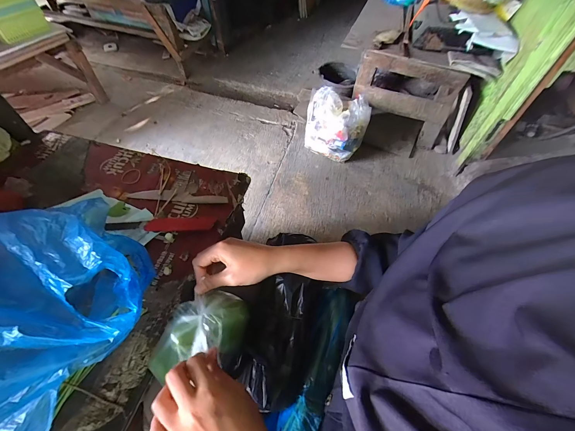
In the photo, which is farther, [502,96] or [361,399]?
[502,96]

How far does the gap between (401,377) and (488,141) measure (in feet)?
4.642

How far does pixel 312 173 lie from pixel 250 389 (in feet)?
4.174

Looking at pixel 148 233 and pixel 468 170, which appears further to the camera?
pixel 468 170

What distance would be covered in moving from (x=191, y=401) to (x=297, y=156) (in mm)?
1476

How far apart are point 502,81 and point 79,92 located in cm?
260.1

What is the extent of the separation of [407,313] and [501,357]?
0.252ft

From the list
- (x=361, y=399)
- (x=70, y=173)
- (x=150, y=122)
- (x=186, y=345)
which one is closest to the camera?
(x=361, y=399)

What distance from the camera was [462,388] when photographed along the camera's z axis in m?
0.157

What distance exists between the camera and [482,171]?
134.3 centimetres

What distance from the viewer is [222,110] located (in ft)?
6.067

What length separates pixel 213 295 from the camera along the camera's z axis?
37.3cm

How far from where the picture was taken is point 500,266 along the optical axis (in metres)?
0.196

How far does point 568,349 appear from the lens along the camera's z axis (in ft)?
0.448

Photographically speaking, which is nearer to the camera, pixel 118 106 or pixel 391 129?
pixel 391 129

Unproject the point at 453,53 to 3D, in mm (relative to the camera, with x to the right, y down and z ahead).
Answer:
(743, -724, 1183)

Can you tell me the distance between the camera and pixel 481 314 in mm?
181

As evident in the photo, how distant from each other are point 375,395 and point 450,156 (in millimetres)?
1655

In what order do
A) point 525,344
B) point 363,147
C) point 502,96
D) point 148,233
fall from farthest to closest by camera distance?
1. point 363,147
2. point 502,96
3. point 148,233
4. point 525,344

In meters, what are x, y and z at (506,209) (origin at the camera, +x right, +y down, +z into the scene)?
(0.177, -0.005, 0.214)

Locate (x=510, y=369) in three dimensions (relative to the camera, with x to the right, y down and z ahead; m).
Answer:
(0.130, 0.089, 0.153)

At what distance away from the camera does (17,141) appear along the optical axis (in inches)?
26.11

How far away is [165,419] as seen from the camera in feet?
0.876
